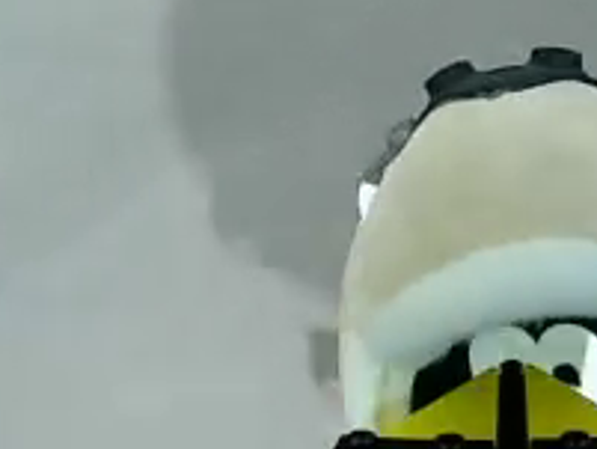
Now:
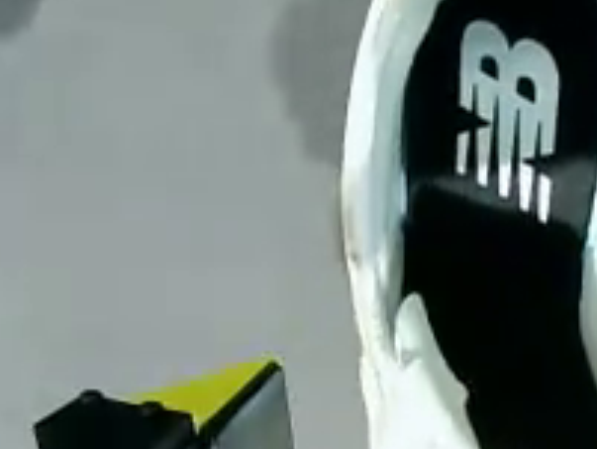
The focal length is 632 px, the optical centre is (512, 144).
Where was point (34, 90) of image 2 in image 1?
[14, 392]
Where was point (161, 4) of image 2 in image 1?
[108, 289]
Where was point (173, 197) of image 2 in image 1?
out of view
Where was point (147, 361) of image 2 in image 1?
out of view
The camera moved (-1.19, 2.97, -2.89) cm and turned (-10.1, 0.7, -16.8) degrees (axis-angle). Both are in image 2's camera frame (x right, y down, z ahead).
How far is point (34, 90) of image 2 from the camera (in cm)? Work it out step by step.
Same point in image 1: (14, 392)
Lens distortion: too large to triangulate
Estimated depth ≈ 22.2 cm
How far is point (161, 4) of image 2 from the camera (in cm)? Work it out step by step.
Same point in image 1: (108, 289)
Lens distortion: too large to triangulate
Estimated depth ≈ 21.6 cm
